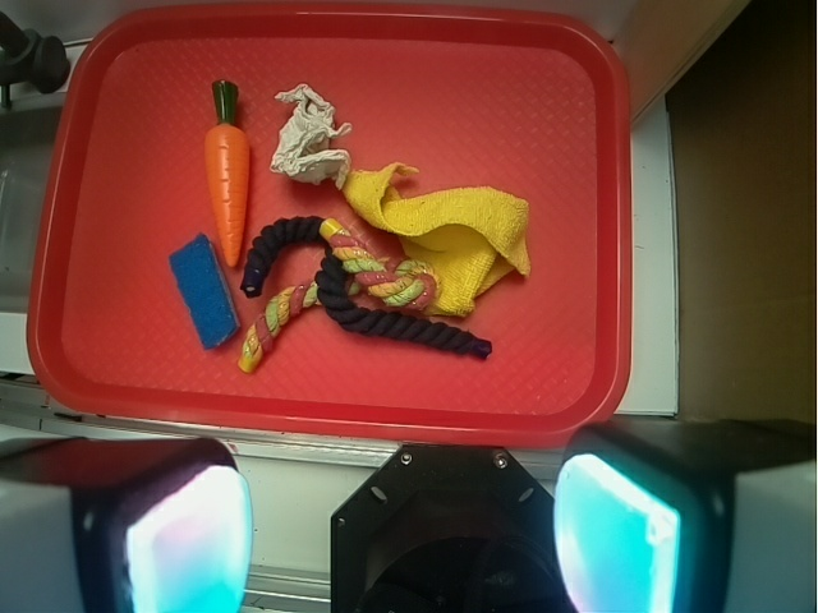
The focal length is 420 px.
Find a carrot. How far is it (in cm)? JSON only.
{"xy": [228, 176], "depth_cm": 28.7}
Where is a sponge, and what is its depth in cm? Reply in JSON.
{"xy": [202, 289], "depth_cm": 28.8}
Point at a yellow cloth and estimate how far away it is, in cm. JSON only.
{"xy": [454, 235], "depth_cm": 26.3}
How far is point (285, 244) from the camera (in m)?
0.29
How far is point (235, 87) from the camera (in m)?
0.30
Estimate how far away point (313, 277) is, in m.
0.29
